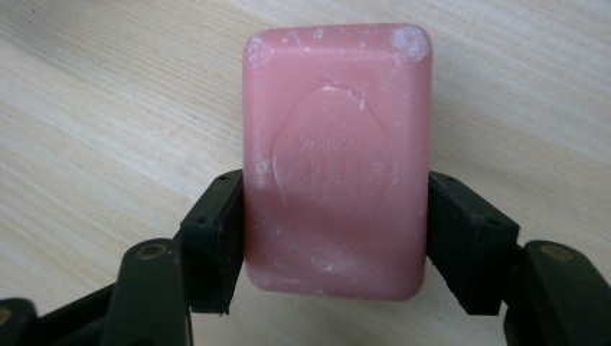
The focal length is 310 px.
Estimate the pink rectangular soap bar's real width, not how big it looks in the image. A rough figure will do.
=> around 0.05 m
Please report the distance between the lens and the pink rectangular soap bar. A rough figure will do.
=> around 0.07 m
